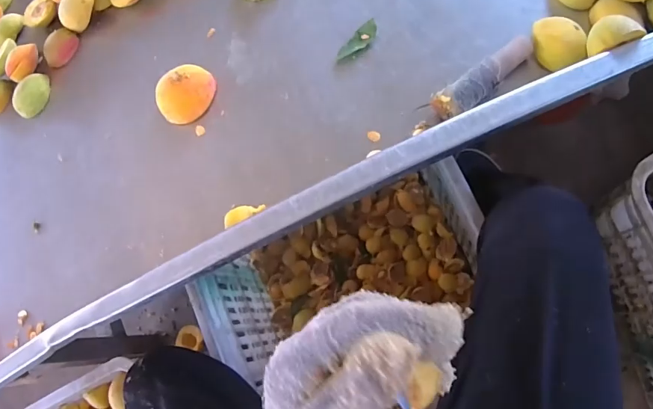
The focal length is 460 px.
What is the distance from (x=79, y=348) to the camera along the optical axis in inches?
22.40

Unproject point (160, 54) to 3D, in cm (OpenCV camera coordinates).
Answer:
(-19.2, -18.0, 49.6)

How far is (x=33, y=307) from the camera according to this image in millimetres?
469

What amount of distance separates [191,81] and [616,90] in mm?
578

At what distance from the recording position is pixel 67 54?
1.776 ft

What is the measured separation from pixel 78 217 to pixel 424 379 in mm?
434

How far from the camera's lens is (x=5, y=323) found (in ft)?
1.58

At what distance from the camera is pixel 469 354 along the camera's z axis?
34.5 cm

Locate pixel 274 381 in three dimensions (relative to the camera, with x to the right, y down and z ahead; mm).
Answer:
(-24, 82, 202)

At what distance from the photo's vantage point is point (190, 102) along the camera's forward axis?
1.449 feet

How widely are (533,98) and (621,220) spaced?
31.4 centimetres

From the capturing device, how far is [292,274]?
0.74 metres

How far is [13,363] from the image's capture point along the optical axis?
0.39 m

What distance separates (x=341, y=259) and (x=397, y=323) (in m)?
0.56

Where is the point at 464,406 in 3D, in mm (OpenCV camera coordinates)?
(114, 163, 338)

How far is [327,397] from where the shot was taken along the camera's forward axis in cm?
18.5
